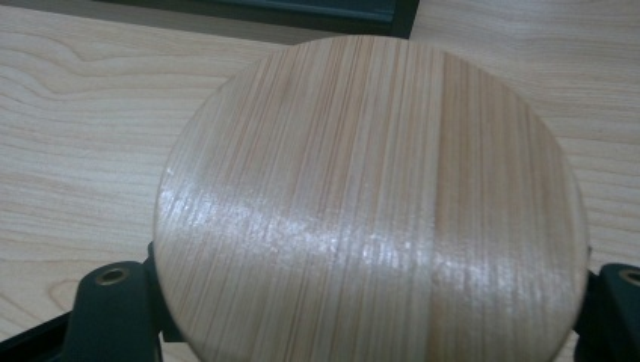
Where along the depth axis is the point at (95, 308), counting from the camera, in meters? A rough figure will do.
about 0.06 m
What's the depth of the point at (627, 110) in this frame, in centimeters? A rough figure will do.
about 16 cm
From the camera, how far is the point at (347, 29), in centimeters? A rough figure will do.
about 18 cm
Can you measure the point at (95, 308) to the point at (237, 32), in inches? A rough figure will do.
about 7 in
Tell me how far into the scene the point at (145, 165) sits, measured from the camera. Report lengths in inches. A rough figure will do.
about 6 in
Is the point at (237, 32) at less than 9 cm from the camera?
no
